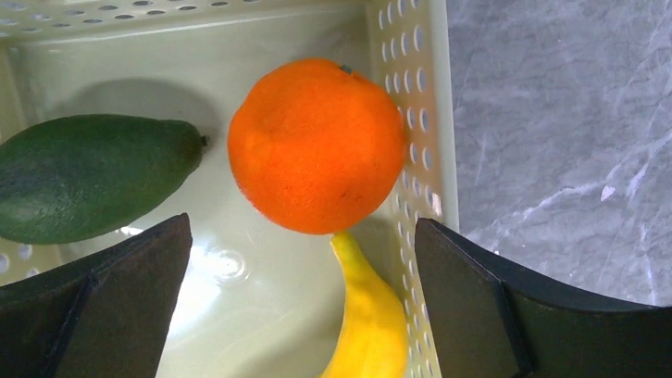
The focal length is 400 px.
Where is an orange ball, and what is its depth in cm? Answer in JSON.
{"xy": [317, 145], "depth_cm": 14.5}
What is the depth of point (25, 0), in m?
0.15
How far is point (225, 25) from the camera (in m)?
0.20
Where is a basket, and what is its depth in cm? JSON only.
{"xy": [400, 11], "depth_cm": 16.5}
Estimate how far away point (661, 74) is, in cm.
22.1
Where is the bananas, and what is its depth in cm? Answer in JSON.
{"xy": [372, 335], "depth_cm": 18.0}
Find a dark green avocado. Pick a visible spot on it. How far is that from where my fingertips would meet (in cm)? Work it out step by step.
Where the fingertips would meet: pixel (302, 226), depth ≈ 14.9 cm
Dark green avocado: pixel (77, 178), depth ≈ 16.2 cm
Forward = object depth - fingertip depth = 16.2 - 14.9 = 1.3 cm
Right of the fingertips ≈ -9.2 cm
Down from the fingertips ≈ -1.8 cm
Total distance = √(forward² + right² + down²) = √(1.3² + (-9.2)² + (-1.8)²) = 9.5 cm
